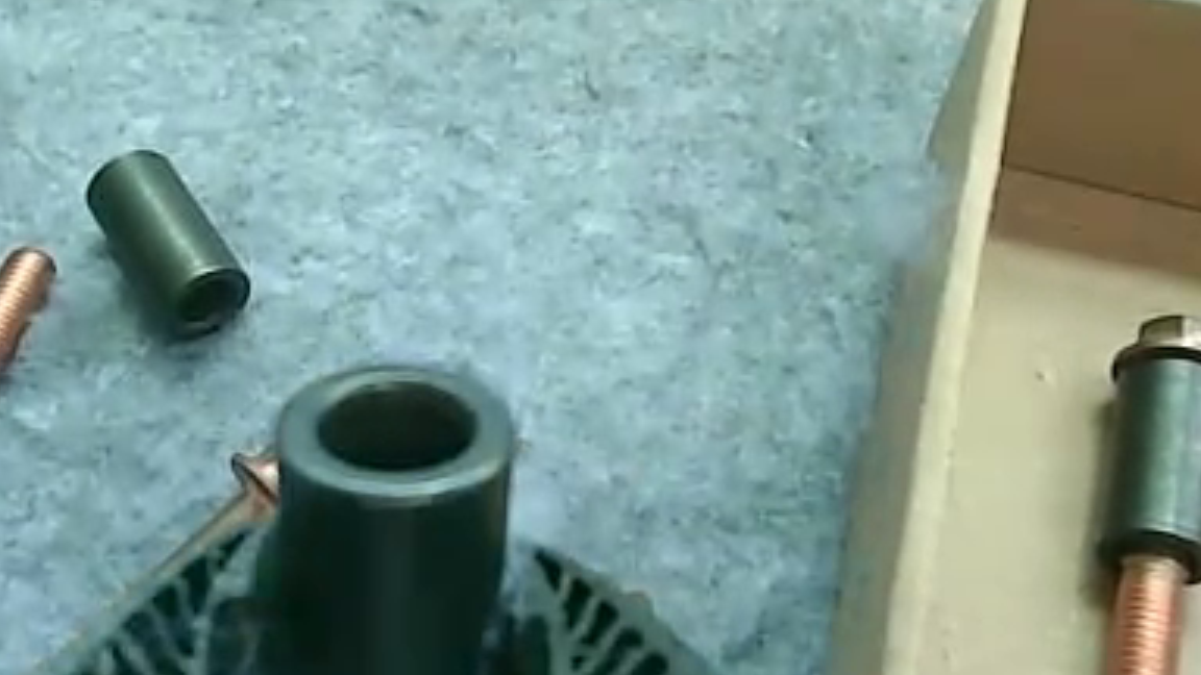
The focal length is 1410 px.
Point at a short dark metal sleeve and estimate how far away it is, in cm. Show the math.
Position in the image: (386, 545)
Edge pixels: (260, 586), (494, 607)
Apparent size = √((494 - 260)² + (607 - 586)²) = 235 px
Real size ≈ 1.9 cm
Depth = focal length · real size / apparent size = 1410 · 1.9 / 235 = 11.4 cm
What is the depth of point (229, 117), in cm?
29.1
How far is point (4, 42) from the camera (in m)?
0.303
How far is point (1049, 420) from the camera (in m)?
0.249
